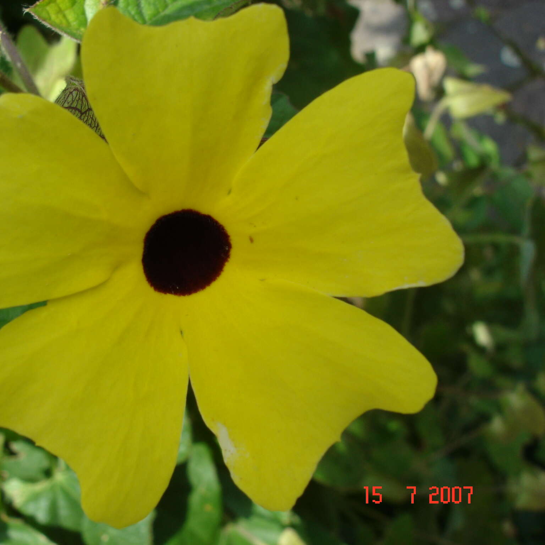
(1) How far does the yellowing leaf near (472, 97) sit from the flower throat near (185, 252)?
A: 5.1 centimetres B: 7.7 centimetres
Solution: B
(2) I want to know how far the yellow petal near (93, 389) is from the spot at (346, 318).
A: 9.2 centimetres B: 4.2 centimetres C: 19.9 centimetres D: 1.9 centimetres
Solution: D
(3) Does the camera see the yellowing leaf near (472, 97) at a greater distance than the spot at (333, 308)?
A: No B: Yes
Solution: B
